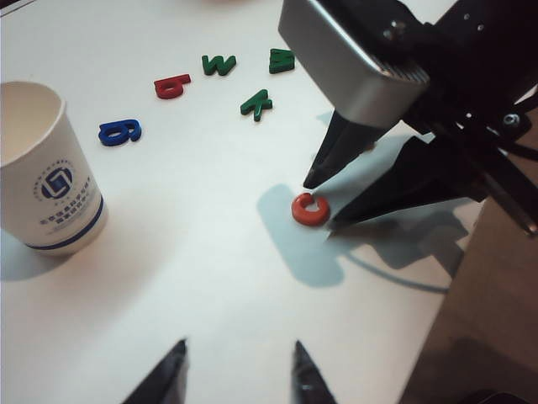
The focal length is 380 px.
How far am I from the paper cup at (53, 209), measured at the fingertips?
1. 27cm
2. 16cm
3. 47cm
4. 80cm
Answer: 2
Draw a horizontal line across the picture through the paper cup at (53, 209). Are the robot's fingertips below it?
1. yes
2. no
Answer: 1
